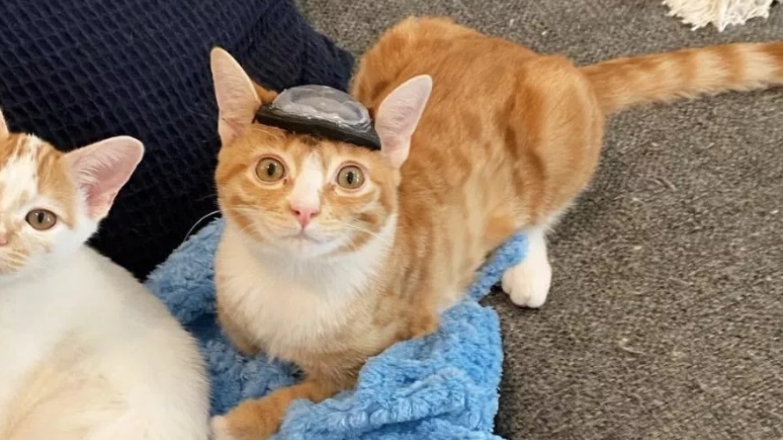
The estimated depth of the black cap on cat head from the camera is 30.6 inches.
